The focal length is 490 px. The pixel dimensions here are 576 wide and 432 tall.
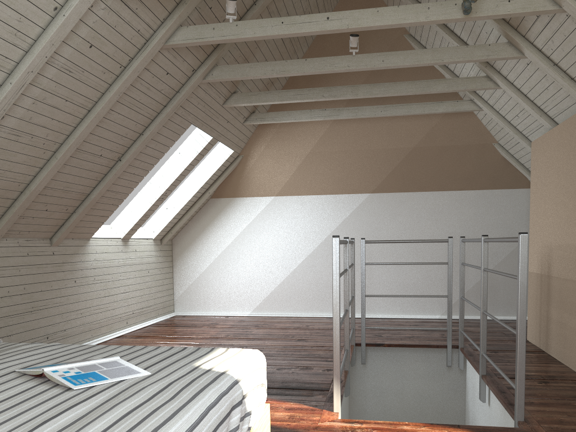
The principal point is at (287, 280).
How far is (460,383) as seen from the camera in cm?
411

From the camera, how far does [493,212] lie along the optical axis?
4919mm

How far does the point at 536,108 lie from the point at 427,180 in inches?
61.9

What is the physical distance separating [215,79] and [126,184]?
1.04 m

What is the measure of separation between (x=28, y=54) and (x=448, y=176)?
12.7 feet

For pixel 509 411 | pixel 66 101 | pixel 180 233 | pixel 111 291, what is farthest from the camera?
pixel 180 233

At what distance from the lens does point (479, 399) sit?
2.96 metres

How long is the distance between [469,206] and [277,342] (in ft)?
8.15

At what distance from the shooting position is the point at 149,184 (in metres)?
4.35

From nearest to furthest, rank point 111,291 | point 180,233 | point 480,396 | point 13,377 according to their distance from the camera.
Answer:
point 13,377 → point 480,396 → point 111,291 → point 180,233

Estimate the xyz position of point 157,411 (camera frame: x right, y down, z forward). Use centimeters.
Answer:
(-26, 26, 100)

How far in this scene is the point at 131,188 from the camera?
3818 mm

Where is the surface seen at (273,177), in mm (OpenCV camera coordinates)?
(-149, -1070, 5146)

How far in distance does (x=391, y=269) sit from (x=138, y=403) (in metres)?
4.34

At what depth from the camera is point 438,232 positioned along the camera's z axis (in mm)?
5023

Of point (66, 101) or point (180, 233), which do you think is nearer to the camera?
point (66, 101)

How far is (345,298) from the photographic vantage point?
9.97ft

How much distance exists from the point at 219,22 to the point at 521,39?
1.77 metres

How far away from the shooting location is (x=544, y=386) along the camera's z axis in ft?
8.78

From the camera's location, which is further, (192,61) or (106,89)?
(192,61)

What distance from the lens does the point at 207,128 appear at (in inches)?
158

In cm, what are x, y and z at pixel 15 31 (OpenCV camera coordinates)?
(-109, -100, 198)

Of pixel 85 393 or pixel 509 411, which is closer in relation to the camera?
pixel 85 393
